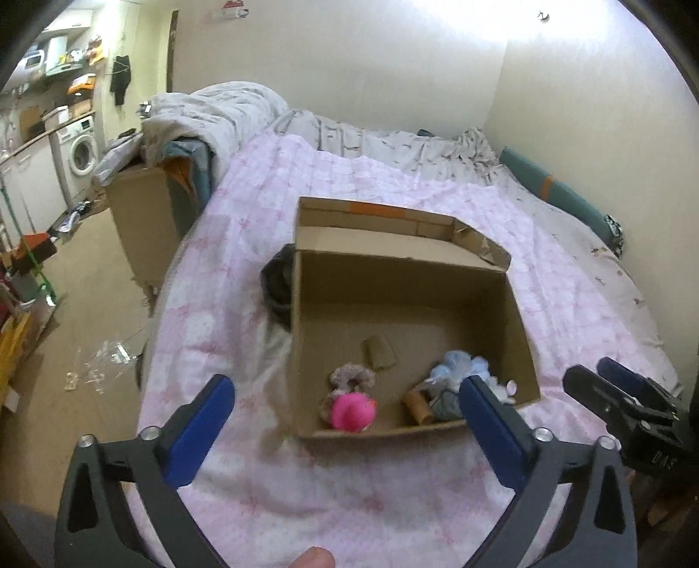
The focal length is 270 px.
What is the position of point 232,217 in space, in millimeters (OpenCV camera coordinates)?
(-211, -148, 451)

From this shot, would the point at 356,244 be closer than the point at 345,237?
Yes

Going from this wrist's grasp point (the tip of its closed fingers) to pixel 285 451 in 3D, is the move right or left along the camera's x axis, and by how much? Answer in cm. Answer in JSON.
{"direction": "left", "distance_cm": 6.4}

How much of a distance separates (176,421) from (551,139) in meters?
1.730

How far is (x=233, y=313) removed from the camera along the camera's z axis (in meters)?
0.349

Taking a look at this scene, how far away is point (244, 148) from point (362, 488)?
2.456 ft

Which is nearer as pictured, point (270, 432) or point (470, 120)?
point (270, 432)

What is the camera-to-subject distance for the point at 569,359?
37.0cm

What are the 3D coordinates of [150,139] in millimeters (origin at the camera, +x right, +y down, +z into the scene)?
(-386, -312, 355)

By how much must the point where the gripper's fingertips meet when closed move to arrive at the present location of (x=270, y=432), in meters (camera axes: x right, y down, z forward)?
(-0.080, 0.109, 0.122)

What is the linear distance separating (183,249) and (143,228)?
45.1cm

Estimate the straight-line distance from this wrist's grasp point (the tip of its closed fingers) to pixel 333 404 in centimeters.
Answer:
16.4

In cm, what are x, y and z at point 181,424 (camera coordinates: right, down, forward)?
(-5.5, 4.2, 7.0)

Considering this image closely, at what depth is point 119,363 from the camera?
70.5cm

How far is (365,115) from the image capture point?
138.8 centimetres

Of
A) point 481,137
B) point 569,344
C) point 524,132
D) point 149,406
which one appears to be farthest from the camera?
point 481,137

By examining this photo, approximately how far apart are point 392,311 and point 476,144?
5.047 feet

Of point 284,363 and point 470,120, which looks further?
point 470,120

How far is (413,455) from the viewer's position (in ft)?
0.848

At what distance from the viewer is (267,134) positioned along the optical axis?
0.716m

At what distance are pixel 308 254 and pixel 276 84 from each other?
60.72 inches

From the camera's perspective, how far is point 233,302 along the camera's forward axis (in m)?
0.360

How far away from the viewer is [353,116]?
1.384 meters

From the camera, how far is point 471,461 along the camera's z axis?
0.827 ft

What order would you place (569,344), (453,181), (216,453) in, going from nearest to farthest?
(216,453) → (569,344) → (453,181)

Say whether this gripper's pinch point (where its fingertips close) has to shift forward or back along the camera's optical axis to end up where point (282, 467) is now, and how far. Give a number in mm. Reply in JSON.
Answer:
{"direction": "forward", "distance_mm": 99}

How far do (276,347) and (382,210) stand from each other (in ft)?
0.929
